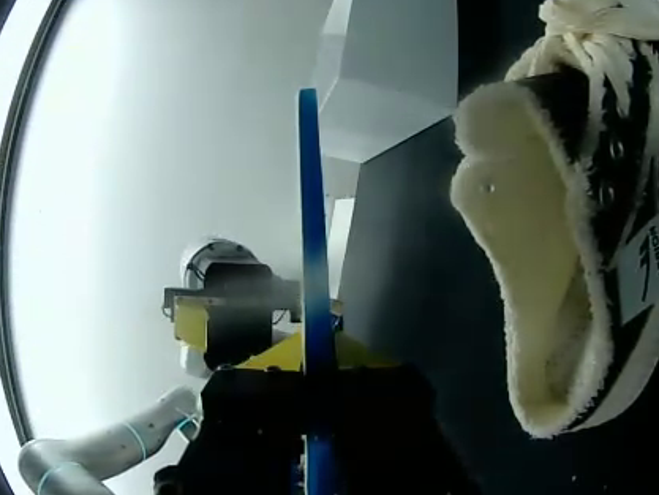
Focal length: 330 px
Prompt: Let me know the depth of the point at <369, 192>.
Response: 627 millimetres.

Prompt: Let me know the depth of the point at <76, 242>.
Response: 1327 millimetres.

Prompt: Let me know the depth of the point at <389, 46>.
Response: 311 millimetres.

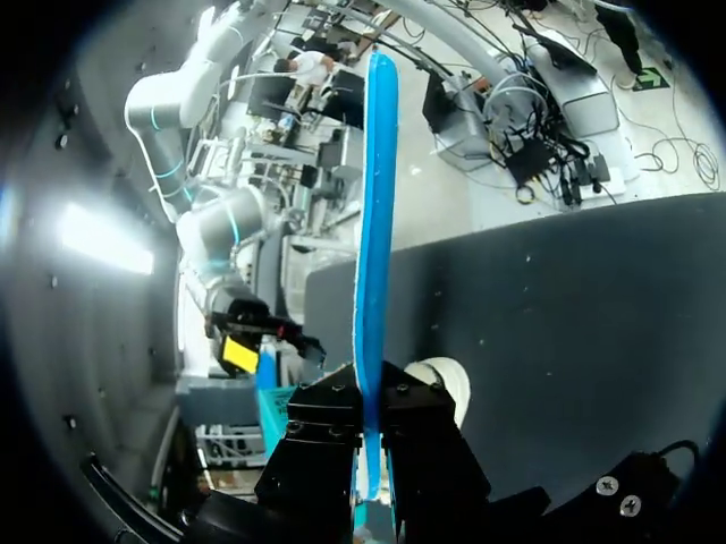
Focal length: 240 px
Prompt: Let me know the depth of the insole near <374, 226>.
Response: 71 millimetres.

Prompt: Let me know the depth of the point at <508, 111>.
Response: 673 millimetres.

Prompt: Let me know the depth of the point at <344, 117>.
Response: 1737 millimetres.

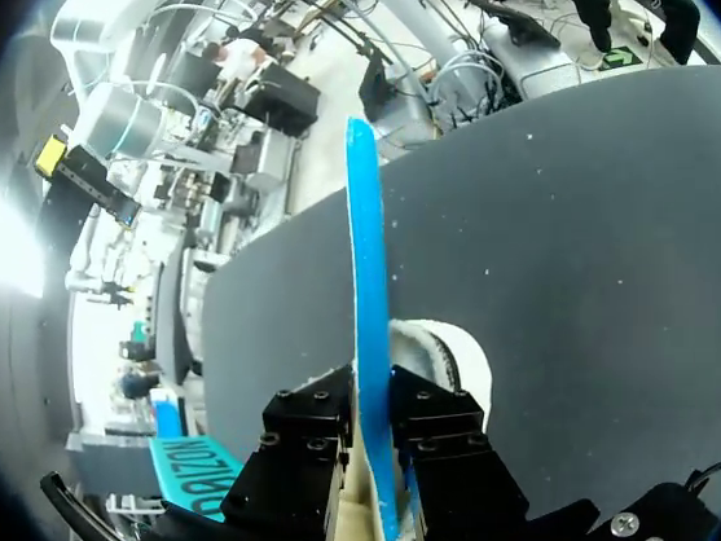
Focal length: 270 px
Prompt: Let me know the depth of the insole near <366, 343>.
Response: 93 millimetres.

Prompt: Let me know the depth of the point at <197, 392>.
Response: 1010 millimetres.

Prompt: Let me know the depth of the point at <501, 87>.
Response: 683 millimetres.

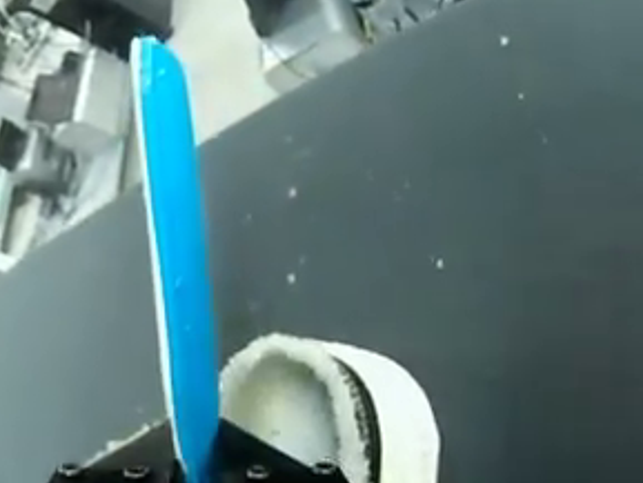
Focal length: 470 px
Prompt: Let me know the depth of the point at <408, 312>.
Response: 181 millimetres.

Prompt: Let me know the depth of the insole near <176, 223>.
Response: 90 millimetres.

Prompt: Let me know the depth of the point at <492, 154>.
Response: 177 millimetres.

